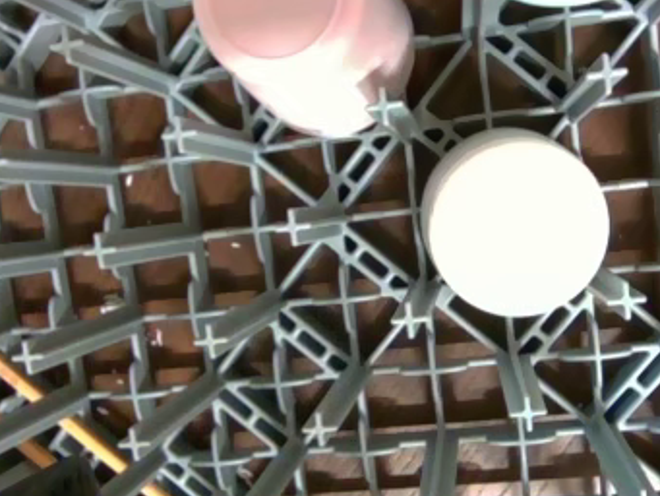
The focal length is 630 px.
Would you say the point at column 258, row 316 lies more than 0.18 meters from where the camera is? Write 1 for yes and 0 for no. 1
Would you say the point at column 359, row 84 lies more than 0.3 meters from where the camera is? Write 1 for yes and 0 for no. 0
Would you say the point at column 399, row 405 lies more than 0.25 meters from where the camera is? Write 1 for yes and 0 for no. 1
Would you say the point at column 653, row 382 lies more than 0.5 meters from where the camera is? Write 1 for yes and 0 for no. 0
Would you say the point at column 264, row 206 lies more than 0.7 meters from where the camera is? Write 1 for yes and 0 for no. 0
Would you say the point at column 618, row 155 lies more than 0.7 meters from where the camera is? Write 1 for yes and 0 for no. 0
